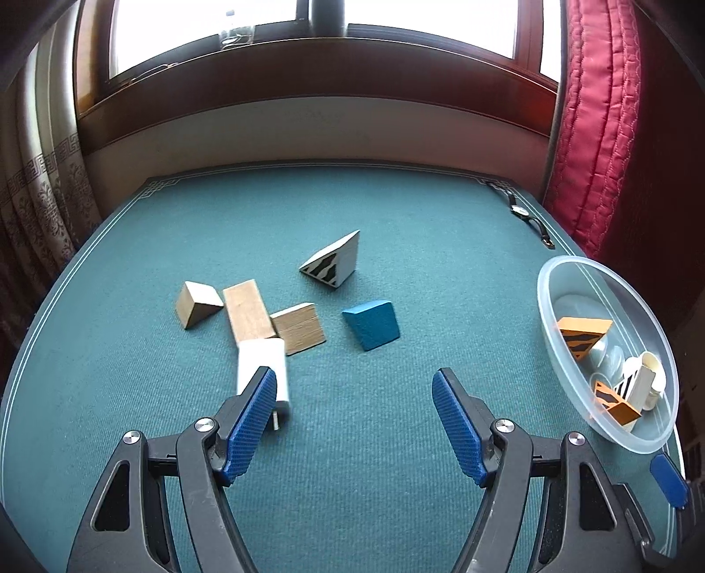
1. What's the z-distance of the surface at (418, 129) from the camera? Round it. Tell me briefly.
Looking through the camera, the surface at (418, 129) is about 41 cm away.
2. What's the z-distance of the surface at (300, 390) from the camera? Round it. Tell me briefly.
Looking through the camera, the surface at (300, 390) is about 16 cm away.
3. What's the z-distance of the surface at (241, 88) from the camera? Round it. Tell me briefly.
Looking through the camera, the surface at (241, 88) is about 33 cm away.
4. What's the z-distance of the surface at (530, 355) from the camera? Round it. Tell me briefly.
Looking through the camera, the surface at (530, 355) is about 18 cm away.
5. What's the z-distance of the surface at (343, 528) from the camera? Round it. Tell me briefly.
Looking through the camera, the surface at (343, 528) is about 10 cm away.
